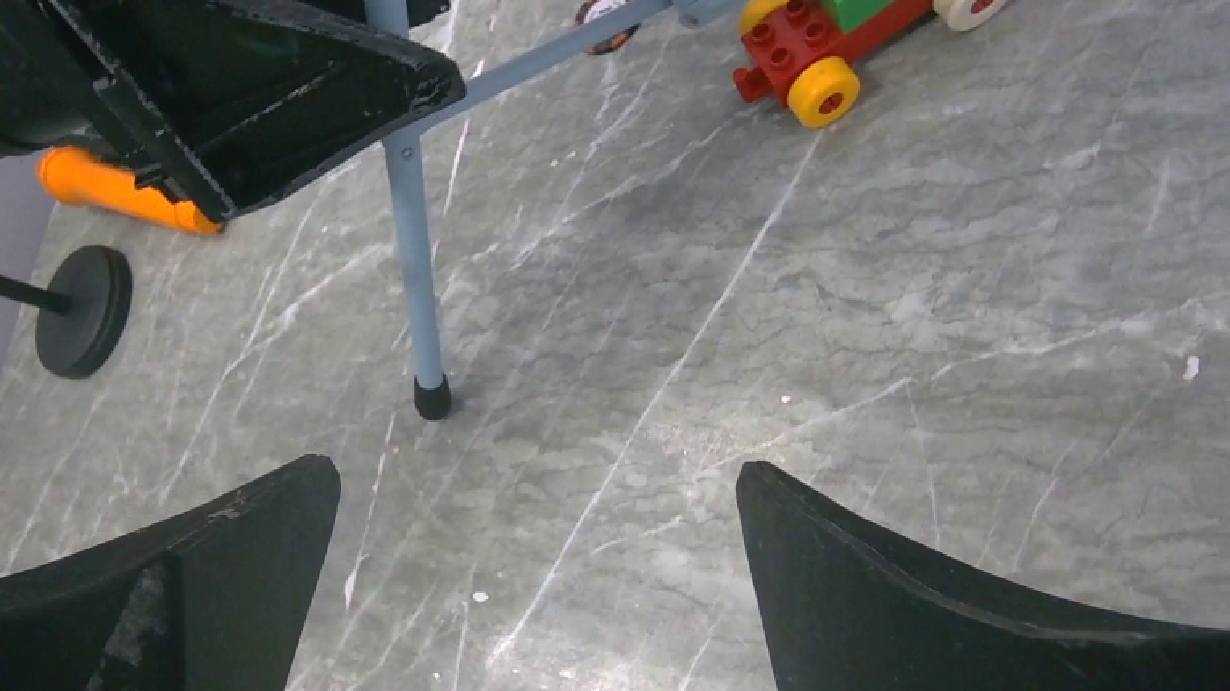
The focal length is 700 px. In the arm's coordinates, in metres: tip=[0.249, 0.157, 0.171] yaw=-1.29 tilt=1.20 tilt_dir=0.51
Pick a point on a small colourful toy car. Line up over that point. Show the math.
Small colourful toy car: pixel (805, 36)
Going straight down, the gripper lands at: (751, 520)
Error right in the image: about 0.047 m
Error up in the image: about 0.192 m
Image right, in the arm's axes = (cos(yaw), sin(yaw)) = (cos(-1.29), sin(-1.29)) = (0.277, -0.961)
Image up, in the arm's axes = (-sin(yaw), cos(yaw)) = (0.961, 0.277)
Move = error right * image right + error up * image up = 0.047 * (0.277, -0.961) + 0.192 * (0.961, 0.277) = (0.198, 0.008) m
Target = tip + move = (0.249, 0.157) + (0.198, 0.008) = (0.447, 0.165) m
Distance to move = sqrt(0.198^2 + 0.008^2) = 0.198 m
Lined up before moving (within 0.02 m)? 0.198 >= 0.02, so no
